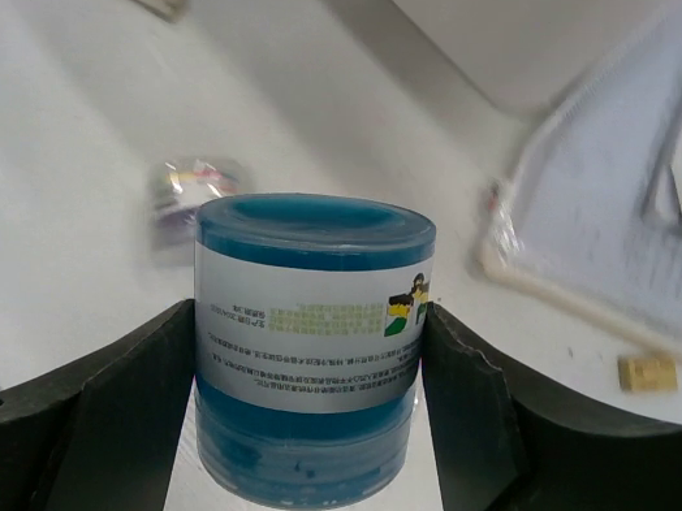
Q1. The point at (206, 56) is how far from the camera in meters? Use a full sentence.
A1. The z-distance from the camera to the point at (206, 56) is 0.351 m.

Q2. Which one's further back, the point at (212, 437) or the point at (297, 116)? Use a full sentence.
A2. Between the point at (212, 437) and the point at (297, 116), the more distant from the lens is the point at (297, 116).

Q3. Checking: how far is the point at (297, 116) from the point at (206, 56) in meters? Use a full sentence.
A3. In the real scene, the point at (297, 116) and the point at (206, 56) are separated by 0.076 m, point to point.

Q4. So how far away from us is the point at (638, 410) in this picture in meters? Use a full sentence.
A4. The depth of the point at (638, 410) is 0.341 m.

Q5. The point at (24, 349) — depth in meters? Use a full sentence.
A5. Measured from the camera, the point at (24, 349) is 0.307 m away.

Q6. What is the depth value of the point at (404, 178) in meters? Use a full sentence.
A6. Along the camera's viewing axis, the point at (404, 178) is 0.351 m out.

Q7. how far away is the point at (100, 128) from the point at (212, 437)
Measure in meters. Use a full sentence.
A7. The vector from the point at (212, 437) to the point at (100, 128) has a length of 0.275 m.

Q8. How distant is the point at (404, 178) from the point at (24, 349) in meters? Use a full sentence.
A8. The actual distance between the point at (24, 349) and the point at (404, 178) is close to 0.266 m.

